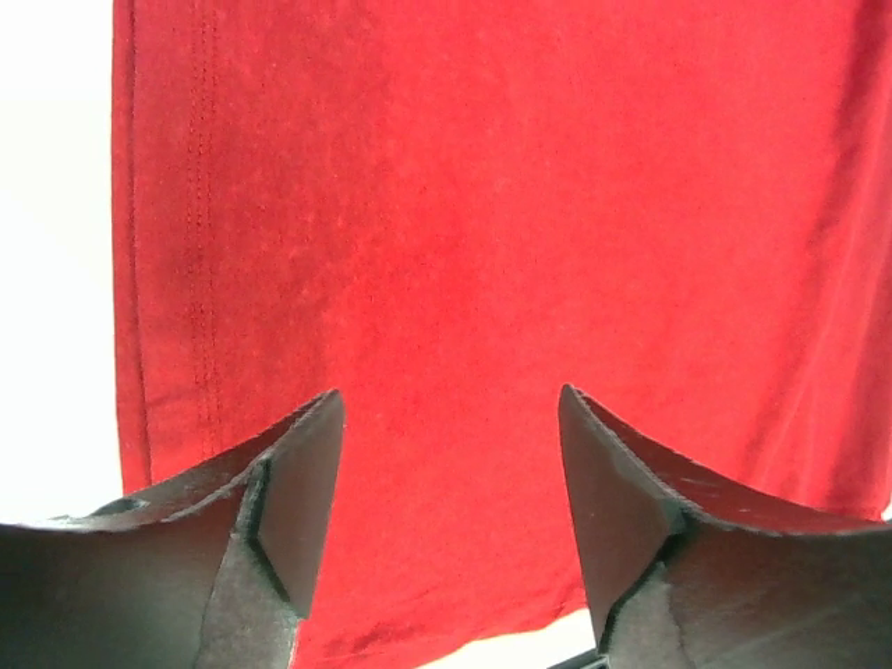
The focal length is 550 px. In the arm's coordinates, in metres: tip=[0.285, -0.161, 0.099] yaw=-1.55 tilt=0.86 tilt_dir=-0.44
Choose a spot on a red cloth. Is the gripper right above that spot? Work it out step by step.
Red cloth: pixel (438, 209)
Going straight down, the gripper lands at: (356, 360)
Gap right in the image ≈ 0.037 m
Gap up in the image ≈ 0.061 m
Image right, in the arm's axes = (cos(yaw), sin(yaw)) = (cos(-1.55), sin(-1.55)) = (0.021, -1.000)
Image up, in the arm's axes = (-sin(yaw), cos(yaw)) = (1.000, 0.021)
Move = gap right × image right + gap up × image up = 0.037 × (0.021, -1.000) + 0.061 × (1.000, 0.021) = (0.062, -0.036) m
Target = tip + move = (0.285, -0.161) + (0.062, -0.036) = (0.347, -0.197) m
Distance to move = √(0.062² + (-0.036)²) = 0.072 m
Lined up (within 0.02 m)? 0.072 ≥ 0.02, so no
